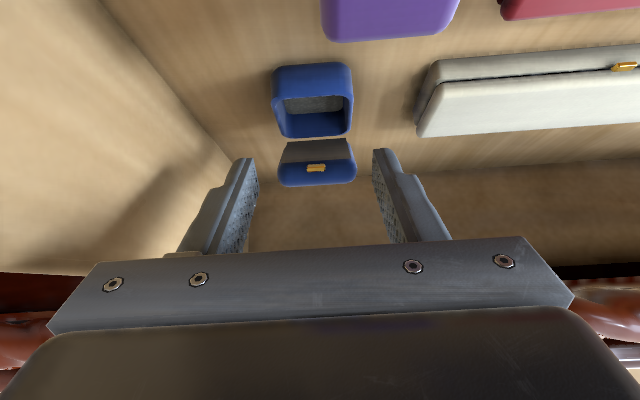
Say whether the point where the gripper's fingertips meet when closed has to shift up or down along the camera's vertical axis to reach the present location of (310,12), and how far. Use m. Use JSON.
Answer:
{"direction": "up", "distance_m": 0.069}

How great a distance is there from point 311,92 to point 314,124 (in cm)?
4.6

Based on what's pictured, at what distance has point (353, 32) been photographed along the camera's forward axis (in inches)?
4.08

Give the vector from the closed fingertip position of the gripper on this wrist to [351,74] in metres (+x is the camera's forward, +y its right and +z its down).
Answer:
(0.018, 0.022, -0.058)

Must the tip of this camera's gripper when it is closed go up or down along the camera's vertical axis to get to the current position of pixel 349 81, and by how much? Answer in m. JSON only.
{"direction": "up", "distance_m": 0.048}

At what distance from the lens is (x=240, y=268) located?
7.4 cm

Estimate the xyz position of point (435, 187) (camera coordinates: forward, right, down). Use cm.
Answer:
(33.8, 12.8, -1.4)

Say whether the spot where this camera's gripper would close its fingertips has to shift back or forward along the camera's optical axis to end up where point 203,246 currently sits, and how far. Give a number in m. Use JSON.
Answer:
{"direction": "back", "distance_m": 0.062}

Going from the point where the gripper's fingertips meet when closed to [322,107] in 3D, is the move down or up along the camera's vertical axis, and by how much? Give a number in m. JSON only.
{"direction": "up", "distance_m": 0.045}

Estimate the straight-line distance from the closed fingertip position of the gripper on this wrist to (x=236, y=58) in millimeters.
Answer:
73

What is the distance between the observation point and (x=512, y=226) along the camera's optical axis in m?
0.32

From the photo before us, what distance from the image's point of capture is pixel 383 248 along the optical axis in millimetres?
77

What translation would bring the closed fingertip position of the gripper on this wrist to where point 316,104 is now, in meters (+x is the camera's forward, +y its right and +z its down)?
(0.036, 0.001, -0.046)

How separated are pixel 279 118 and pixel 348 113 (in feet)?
0.14

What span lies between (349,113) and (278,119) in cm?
4.2

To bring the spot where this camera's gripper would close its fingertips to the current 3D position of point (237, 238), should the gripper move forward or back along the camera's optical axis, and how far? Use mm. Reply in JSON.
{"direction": "back", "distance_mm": 40}

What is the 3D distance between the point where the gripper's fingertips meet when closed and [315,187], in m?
0.18

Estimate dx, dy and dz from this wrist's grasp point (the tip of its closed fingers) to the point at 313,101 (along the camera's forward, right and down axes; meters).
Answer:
(0.032, -0.001, -0.047)

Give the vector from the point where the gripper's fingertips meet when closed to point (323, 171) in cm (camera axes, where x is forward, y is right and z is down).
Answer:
(0.4, 0.5, 0.1)

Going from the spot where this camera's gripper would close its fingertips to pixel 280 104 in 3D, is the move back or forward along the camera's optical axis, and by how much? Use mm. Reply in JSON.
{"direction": "forward", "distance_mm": 23}
